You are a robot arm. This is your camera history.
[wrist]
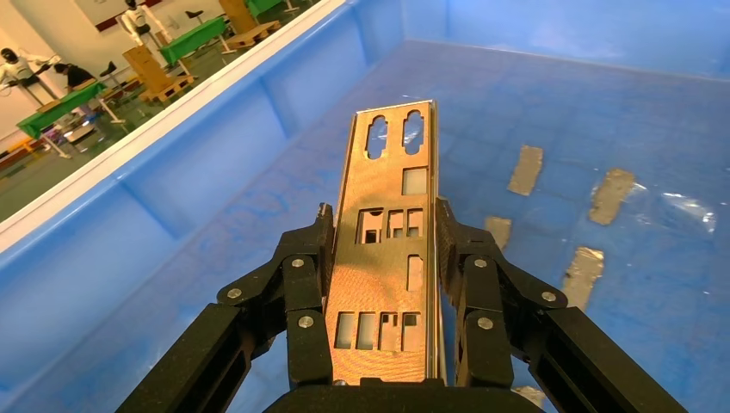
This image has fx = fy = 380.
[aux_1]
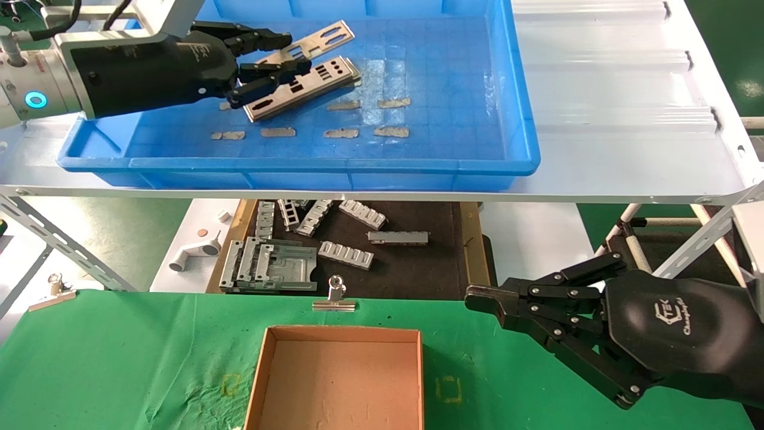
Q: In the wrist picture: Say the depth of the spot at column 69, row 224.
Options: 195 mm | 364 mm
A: 195 mm
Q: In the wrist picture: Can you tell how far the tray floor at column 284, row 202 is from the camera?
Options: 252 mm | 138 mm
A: 252 mm
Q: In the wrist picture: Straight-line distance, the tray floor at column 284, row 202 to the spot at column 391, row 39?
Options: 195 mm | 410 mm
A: 195 mm
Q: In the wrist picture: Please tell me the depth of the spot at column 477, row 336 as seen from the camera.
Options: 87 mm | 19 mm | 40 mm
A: 87 mm
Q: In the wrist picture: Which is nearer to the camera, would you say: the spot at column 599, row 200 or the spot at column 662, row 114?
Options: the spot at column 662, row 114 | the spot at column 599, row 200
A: the spot at column 599, row 200
